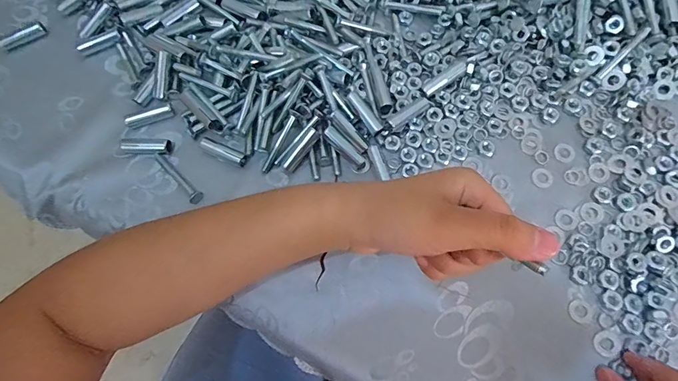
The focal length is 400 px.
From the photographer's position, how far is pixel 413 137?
0.33 meters

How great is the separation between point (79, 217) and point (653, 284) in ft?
1.43

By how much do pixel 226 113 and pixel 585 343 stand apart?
0.32 meters

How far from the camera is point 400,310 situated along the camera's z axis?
292 millimetres

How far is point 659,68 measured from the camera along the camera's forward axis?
0.34 metres

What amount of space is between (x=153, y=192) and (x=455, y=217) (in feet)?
0.79

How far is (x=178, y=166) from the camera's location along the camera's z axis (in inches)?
13.17

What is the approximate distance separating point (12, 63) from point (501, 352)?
0.48m

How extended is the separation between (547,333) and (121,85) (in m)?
0.39

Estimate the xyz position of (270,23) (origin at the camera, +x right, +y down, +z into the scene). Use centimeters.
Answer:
(-6.1, -14.8, 35.9)

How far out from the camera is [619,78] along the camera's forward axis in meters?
0.34

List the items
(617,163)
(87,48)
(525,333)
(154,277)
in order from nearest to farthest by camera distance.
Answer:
1. (154,277)
2. (525,333)
3. (617,163)
4. (87,48)

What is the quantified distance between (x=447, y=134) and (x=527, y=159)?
0.218ft

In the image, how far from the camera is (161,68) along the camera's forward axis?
343 mm

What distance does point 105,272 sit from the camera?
25.8 cm

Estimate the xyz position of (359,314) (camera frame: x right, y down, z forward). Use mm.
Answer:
(15, 89, 293)

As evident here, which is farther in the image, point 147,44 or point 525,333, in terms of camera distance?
point 147,44

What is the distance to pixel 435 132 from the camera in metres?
0.33

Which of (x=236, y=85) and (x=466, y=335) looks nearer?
(x=466, y=335)

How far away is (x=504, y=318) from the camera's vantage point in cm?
28.7

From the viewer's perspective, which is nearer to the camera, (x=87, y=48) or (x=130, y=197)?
(x=130, y=197)

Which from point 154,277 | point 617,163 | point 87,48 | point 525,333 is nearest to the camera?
point 154,277

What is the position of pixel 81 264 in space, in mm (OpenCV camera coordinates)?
(-171, 49, 268)
